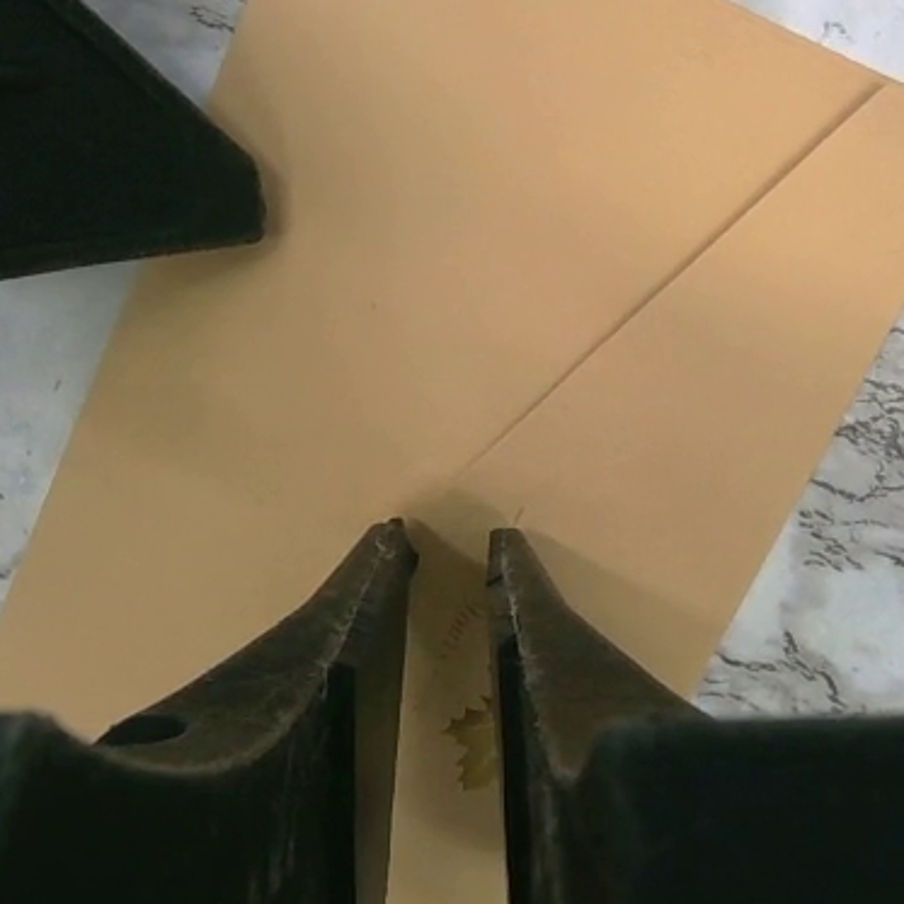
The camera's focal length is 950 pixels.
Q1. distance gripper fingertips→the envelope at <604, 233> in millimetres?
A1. 55mm.

